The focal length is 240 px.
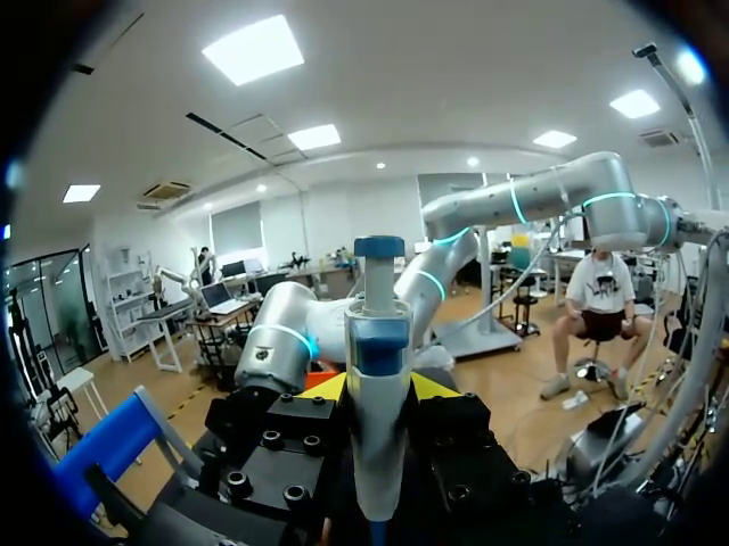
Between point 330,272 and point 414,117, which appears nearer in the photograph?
point 414,117

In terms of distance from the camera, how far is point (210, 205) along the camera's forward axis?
416.2 cm

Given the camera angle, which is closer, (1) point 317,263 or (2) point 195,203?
(2) point 195,203

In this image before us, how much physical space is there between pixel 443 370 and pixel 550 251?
3869 mm

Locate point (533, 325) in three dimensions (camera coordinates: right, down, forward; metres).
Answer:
(1.876, 0.496, 2.411)

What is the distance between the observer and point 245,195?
4268 mm

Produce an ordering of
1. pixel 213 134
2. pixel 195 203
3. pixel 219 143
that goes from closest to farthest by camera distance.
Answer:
pixel 213 134 → pixel 219 143 → pixel 195 203

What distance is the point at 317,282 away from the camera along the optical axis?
414.8 cm

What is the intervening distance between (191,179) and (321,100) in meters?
2.543

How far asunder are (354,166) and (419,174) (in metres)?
1.772

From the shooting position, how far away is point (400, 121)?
2.509 meters

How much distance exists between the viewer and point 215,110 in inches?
54.93

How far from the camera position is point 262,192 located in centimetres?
445.0

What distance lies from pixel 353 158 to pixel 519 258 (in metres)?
2.875

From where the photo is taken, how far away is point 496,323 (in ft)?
8.120

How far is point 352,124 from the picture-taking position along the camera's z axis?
247.6cm

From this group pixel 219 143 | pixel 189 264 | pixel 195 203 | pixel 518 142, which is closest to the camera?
pixel 219 143

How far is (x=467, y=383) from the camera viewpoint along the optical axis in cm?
171.2

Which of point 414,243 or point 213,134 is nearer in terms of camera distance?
point 213,134

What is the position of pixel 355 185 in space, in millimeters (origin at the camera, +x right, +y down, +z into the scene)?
(-436, -2158, 4986)

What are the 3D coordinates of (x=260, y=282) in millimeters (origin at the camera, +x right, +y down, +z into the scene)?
(-2183, -31, 4209)

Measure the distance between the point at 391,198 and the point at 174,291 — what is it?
206.11 inches

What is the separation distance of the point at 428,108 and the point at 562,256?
2458mm
